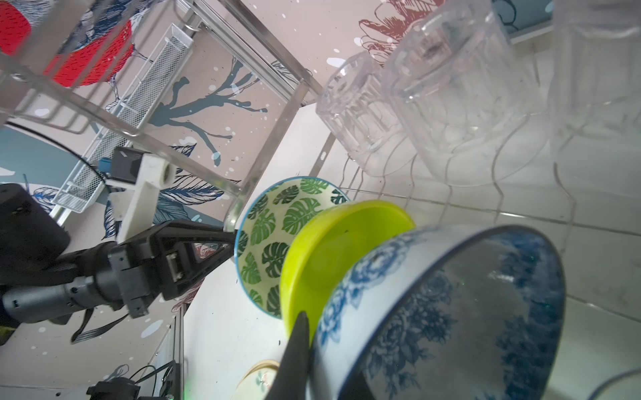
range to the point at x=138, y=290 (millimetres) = 211
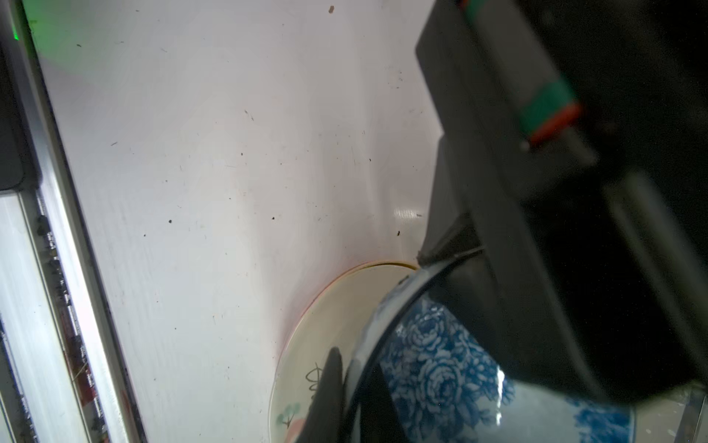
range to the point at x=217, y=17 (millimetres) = 207
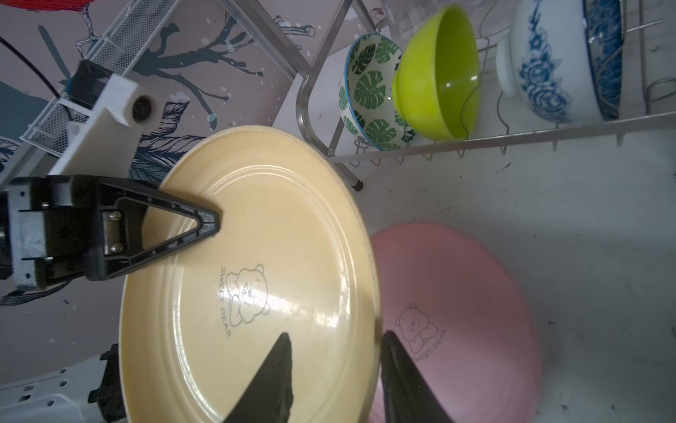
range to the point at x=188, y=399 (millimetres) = 163
